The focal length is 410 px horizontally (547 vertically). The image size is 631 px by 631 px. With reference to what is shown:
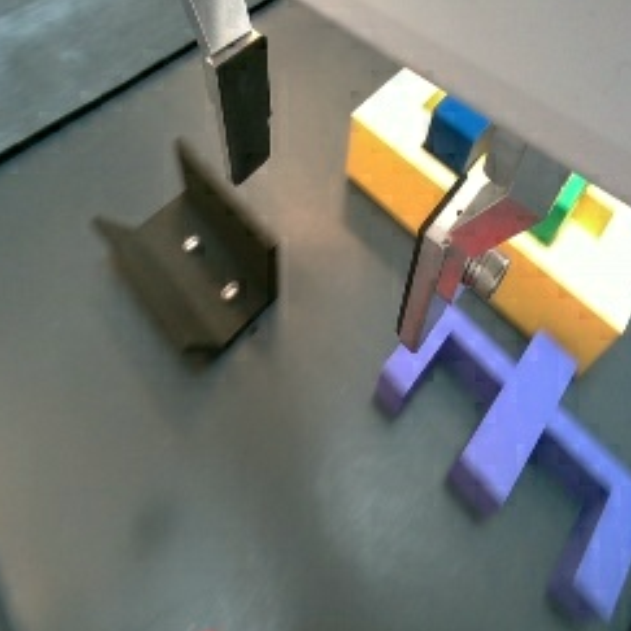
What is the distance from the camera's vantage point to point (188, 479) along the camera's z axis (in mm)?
263

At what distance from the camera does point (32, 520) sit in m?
0.246

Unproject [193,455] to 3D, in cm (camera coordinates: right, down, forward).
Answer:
(-8.2, 7.1, 26.9)

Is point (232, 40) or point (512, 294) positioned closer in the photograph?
point (232, 40)

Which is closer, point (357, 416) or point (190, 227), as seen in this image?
point (357, 416)

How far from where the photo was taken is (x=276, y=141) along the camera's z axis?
40.7 centimetres

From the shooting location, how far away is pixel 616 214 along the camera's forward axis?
309 millimetres

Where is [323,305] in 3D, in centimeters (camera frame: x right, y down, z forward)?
(0.6, -0.6, 32.7)

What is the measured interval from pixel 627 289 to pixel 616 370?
61 mm

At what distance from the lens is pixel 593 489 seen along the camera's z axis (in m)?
0.255

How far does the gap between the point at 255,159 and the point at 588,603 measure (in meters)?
0.248

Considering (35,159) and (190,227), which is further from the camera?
(35,159)

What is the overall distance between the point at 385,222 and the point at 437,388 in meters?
0.126

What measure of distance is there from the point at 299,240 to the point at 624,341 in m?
0.268

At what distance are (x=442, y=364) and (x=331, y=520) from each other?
12.2cm

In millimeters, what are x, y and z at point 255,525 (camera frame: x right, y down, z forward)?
(-38, 100, 253)

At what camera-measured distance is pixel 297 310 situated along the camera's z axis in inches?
12.73

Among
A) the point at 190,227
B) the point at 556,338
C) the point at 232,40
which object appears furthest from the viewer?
the point at 190,227

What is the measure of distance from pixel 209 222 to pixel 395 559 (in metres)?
0.242

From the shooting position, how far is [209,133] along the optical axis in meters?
0.407

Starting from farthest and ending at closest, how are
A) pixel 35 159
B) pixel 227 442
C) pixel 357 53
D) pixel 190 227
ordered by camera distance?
pixel 357 53, pixel 35 159, pixel 190 227, pixel 227 442

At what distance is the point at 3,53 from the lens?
0.367m

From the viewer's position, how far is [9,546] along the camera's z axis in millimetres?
239
